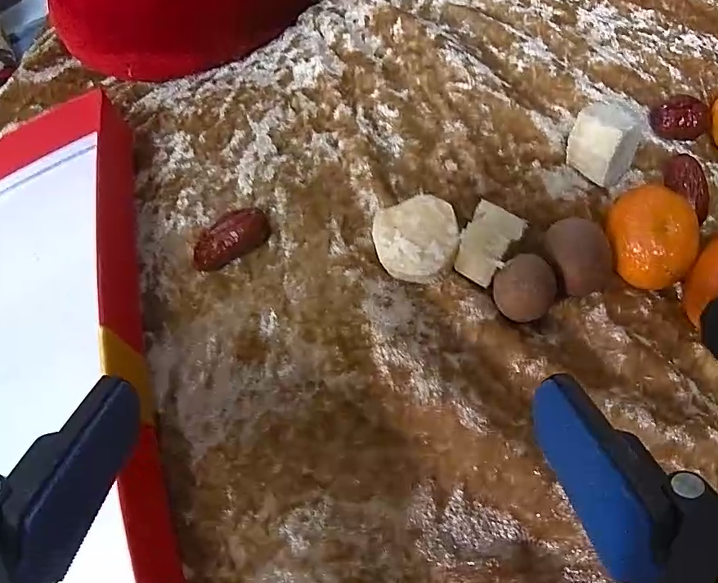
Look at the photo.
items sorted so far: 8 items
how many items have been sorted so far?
8 items have been sorted so far.
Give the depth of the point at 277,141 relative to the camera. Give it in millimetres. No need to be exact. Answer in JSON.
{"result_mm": 190}
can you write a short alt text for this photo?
small fruits and other round and chunky items sit on a crushed brown cloth between two gripper fingers.
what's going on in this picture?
a gripper is over a shiny brown fabric with oranges, wrinkly red dates, brown balls and pale chunks on it, next to a red-edged white object.
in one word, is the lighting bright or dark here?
bright
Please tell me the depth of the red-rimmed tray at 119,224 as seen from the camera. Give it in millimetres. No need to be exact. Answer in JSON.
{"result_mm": 166}
